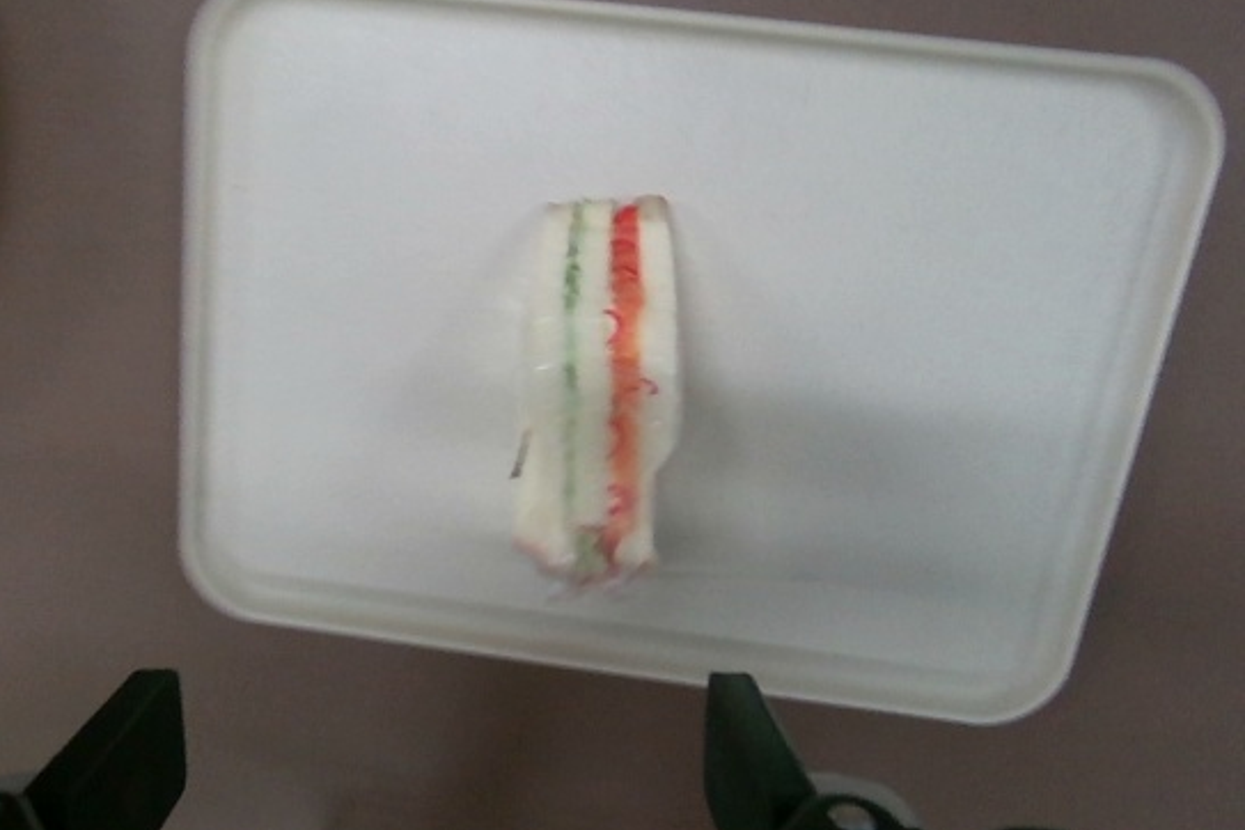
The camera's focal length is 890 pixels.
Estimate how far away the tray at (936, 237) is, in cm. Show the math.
True size: about 38.8 cm
Edge pixels: (187, 300), (1147, 399)
Size in pixels = sqrt((1147 - 187)^2 + (399 - 300)^2) = 965 px
Depth = focal length * true size / size in pixels = 890 * 38.8 / 965 = 35.8 cm
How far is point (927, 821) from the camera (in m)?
0.396
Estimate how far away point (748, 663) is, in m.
0.387
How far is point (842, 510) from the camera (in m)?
0.367
